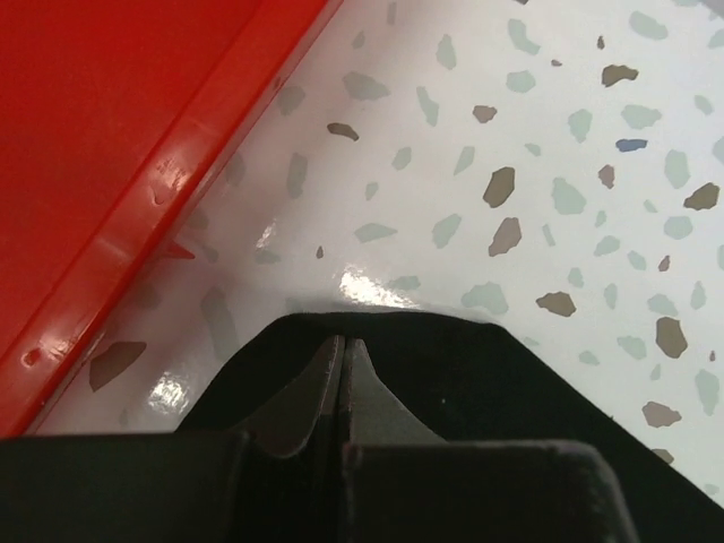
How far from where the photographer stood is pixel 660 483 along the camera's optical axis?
0.205 meters

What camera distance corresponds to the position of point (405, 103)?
19.5 centimetres

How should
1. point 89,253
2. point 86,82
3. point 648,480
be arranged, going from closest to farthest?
point 89,253 → point 86,82 → point 648,480

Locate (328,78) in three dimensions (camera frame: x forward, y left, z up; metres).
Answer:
(0.191, 0.018, 0.085)

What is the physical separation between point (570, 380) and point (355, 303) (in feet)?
0.352

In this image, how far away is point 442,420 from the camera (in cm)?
19.2

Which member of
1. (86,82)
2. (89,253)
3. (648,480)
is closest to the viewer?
(89,253)

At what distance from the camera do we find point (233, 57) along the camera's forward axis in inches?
4.38

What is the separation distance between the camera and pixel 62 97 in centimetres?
17.3

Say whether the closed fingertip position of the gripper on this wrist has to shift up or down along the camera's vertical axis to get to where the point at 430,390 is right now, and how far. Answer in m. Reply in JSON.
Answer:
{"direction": "down", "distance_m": 0.025}

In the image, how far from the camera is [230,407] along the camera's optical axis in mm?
181

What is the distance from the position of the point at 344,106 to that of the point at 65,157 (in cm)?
11.5

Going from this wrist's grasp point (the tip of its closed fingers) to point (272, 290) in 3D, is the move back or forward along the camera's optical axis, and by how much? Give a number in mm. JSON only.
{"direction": "forward", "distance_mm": 39}

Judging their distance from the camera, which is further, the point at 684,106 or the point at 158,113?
the point at 684,106

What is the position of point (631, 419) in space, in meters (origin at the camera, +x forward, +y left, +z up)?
(0.209, -0.126, -0.069)

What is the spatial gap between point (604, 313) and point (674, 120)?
0.330 ft

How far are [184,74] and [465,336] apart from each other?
161 mm

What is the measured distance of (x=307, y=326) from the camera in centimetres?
18.7

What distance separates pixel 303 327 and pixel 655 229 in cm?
17.3

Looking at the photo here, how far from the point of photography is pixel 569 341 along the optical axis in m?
0.205

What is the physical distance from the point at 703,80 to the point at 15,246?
1.040ft

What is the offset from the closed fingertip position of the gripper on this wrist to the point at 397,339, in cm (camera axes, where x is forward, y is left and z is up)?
(4.0, -2.0, -0.3)

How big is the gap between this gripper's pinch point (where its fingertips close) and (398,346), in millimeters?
45

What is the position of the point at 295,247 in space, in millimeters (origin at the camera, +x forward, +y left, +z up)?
(189, 31, 12)

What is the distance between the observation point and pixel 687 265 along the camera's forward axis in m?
0.212

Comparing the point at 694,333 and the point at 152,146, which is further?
the point at 694,333

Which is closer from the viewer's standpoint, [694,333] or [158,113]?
[158,113]
